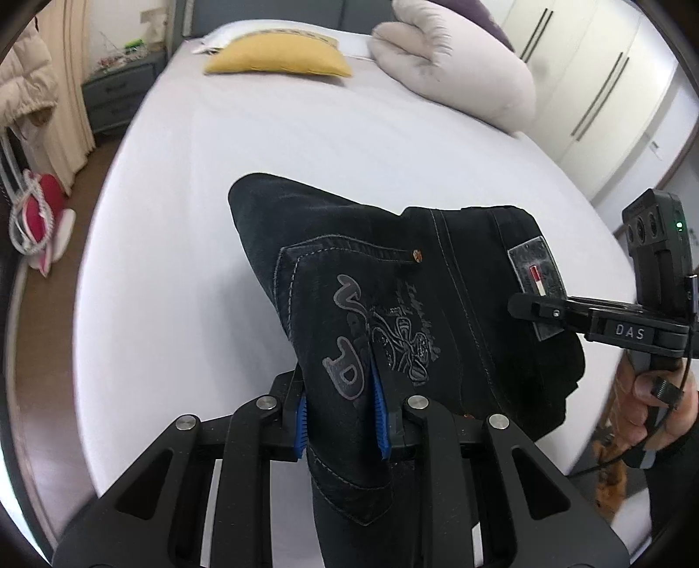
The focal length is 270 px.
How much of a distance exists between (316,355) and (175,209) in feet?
0.947

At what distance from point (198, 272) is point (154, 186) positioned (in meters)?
0.171

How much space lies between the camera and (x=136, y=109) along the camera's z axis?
403mm

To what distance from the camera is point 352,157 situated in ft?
1.372

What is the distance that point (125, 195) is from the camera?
27.2cm

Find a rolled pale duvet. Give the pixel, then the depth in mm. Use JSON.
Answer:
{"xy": [459, 66], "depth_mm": 614}

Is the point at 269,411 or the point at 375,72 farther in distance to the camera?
the point at 375,72

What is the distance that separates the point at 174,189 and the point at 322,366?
33.2cm

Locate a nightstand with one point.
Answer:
(118,92)

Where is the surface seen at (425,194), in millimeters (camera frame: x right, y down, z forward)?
(141, -148, 411)

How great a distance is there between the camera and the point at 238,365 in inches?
8.21

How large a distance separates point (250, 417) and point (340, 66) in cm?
87.0

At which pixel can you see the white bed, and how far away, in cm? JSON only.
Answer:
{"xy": [184, 219], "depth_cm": 27.4}

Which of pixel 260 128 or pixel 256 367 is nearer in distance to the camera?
pixel 256 367

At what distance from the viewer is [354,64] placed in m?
0.888

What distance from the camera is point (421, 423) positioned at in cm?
6.9

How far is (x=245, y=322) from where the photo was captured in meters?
0.231

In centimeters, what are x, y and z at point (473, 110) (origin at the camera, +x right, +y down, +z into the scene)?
(51.4, -66.2, 78.4)

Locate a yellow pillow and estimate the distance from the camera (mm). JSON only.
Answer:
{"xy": [280, 59], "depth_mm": 551}

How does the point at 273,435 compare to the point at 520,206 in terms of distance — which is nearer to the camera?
the point at 273,435

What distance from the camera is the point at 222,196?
1.003ft
